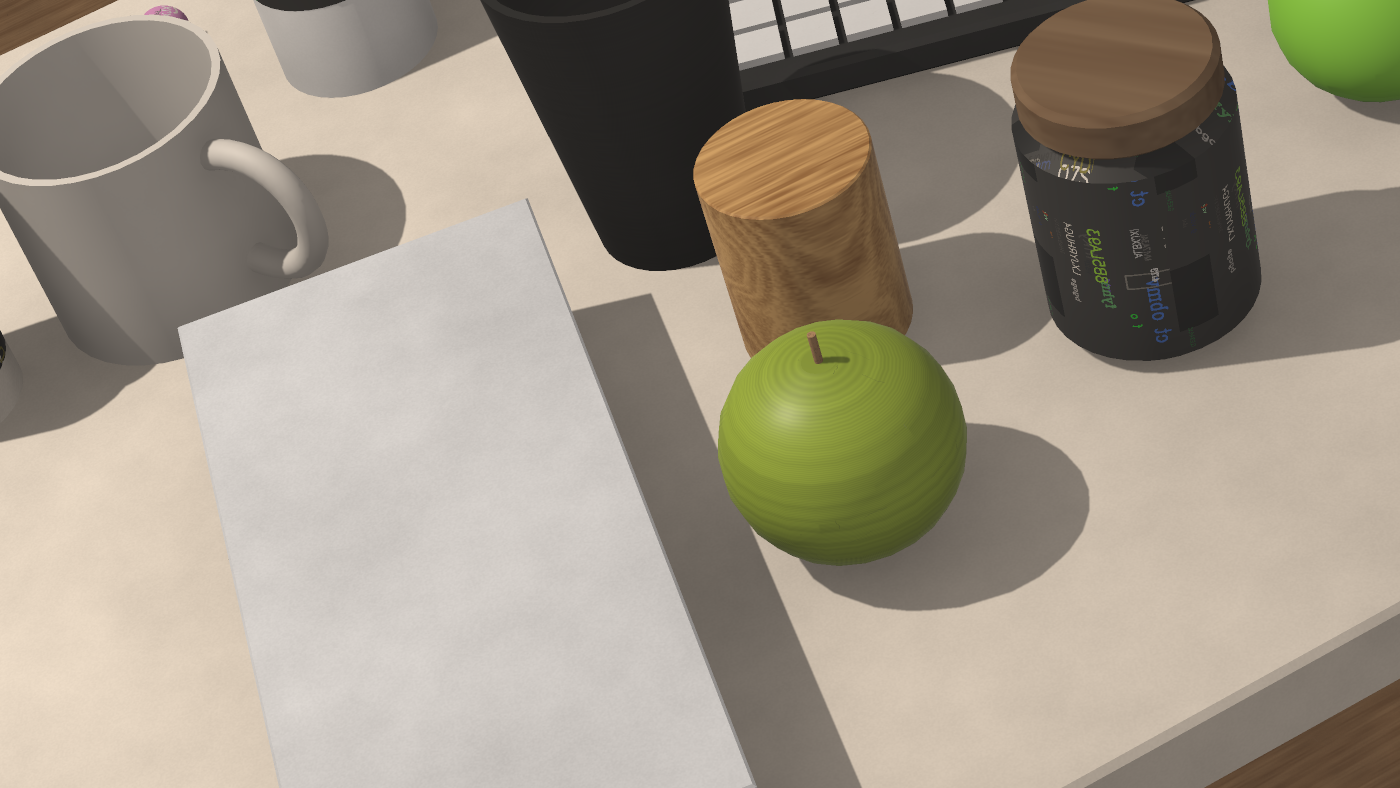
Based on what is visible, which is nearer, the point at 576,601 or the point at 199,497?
the point at 576,601

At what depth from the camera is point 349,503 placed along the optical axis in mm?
827

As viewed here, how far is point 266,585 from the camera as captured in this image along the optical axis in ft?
2.662

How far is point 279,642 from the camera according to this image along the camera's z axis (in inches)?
31.27

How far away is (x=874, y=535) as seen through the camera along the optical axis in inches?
31.51

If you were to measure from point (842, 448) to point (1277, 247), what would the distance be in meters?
0.178

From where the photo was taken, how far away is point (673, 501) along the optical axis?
0.869m

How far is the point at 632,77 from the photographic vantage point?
879 millimetres

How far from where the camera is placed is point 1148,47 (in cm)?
81.6

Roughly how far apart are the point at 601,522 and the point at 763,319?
109mm

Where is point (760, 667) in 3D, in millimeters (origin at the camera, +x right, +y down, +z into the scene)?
(17, 77, 814)

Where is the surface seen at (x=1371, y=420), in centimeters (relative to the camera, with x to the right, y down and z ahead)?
(19.1, 0.8, 82.6)

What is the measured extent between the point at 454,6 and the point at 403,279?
217 millimetres

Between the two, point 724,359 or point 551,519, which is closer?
point 551,519

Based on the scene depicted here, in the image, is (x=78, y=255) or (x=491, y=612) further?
(x=78, y=255)

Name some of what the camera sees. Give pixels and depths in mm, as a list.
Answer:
- cylinder [801,221]: 846 mm

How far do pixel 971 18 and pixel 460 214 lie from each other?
186 mm

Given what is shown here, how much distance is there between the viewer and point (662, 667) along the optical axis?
0.755m
